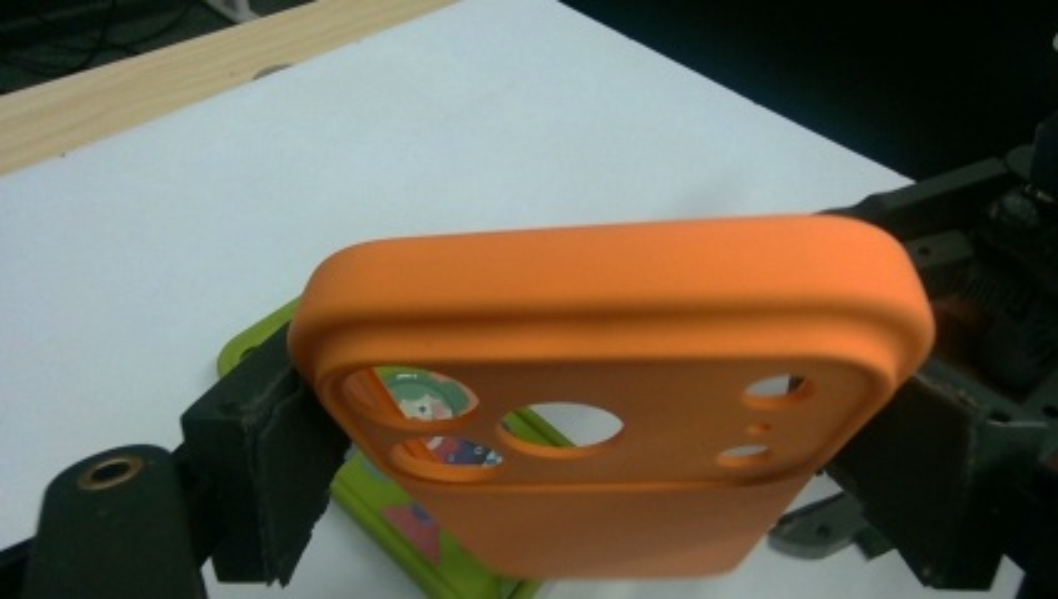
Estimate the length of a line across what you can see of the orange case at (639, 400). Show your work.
Actual span ≈ 7.1 cm
Edge pixels: (334, 417), (895, 387)
Span in pixels = √((895 − 334)² + (417 − 387)²) = 562 px
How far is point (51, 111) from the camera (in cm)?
32.4
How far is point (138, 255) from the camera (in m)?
0.247
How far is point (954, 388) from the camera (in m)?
0.068
